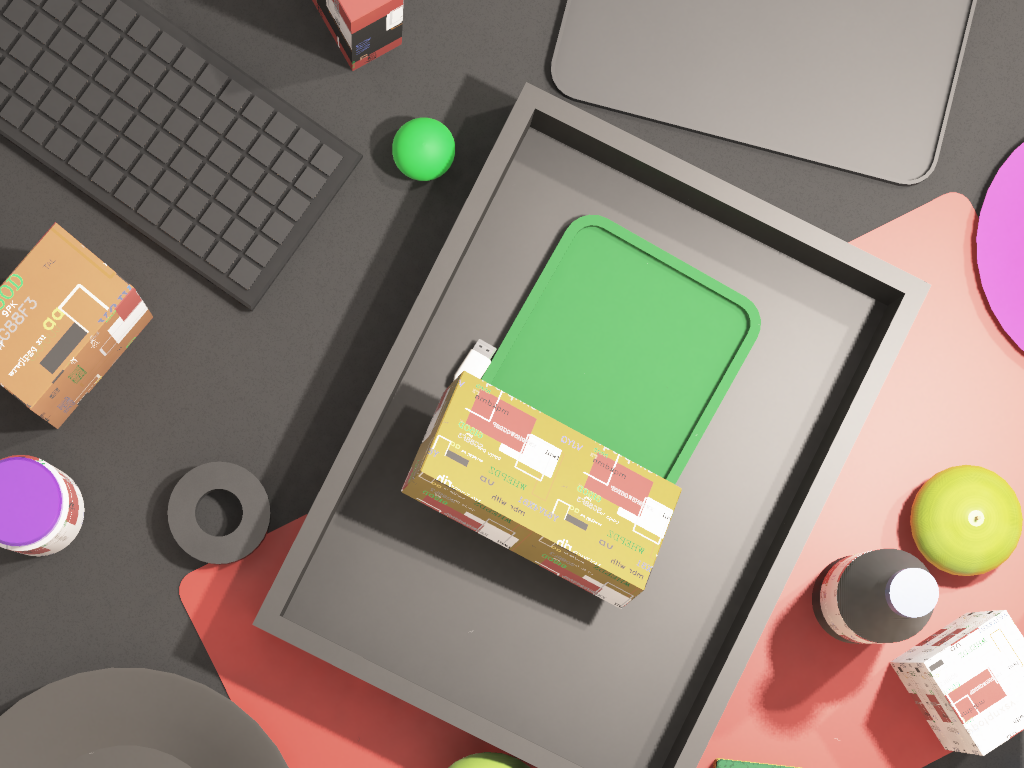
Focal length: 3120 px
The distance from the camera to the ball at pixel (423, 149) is 7ft.
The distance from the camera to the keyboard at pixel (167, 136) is 7ft.
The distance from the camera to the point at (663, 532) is 7ft.
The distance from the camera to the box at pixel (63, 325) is 6ft.
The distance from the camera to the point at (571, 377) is 7ft.
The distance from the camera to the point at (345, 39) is 7ft.
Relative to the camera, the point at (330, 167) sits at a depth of 7ft.
